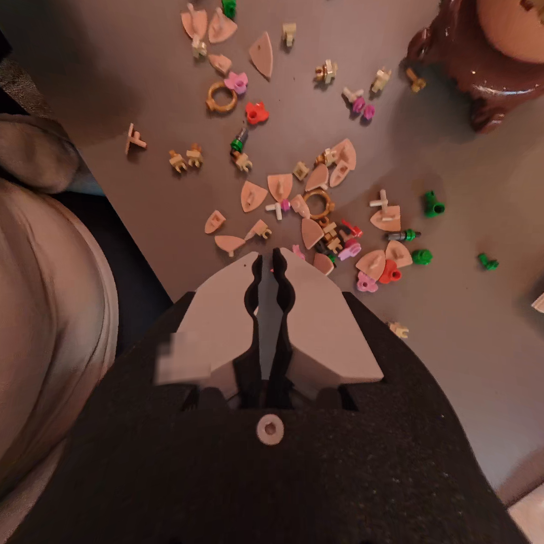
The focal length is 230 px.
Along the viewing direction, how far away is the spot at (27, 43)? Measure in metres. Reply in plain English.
Along the camera's viewing axis, the spot at (27, 43) is 0.150 metres out.
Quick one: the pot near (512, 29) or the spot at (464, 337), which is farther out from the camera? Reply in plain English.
Of the spot at (464, 337) and the pot near (512, 29), the one with the larger depth is the spot at (464, 337).
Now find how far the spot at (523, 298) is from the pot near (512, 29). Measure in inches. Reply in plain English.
The Euclidean distance from the pot near (512, 29) to the spot at (523, 298) measures 5.5 inches.
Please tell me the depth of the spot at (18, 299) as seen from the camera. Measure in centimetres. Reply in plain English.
From the viewpoint of this photo, the spot at (18, 299) is 13.2 centimetres away.
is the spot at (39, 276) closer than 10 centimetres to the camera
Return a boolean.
false
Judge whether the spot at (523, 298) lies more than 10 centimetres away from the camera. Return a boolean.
true
